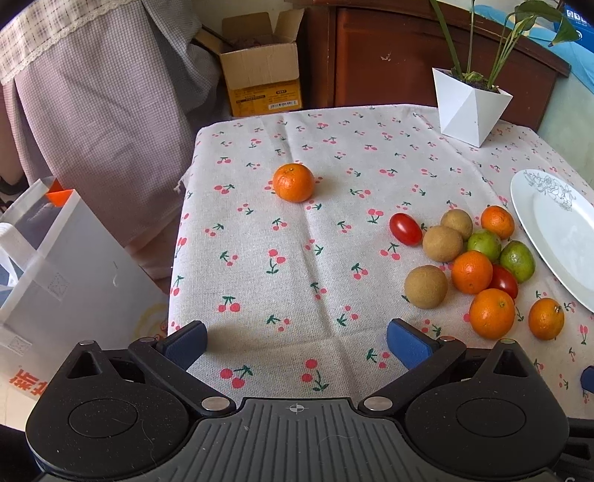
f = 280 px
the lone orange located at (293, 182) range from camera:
20.0 cm
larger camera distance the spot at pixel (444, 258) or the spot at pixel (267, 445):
the spot at pixel (444, 258)
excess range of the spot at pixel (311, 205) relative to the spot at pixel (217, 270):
3.5 cm
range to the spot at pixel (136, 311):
33.1 cm
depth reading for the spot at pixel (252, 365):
14.1 cm
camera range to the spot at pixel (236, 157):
25.6 cm
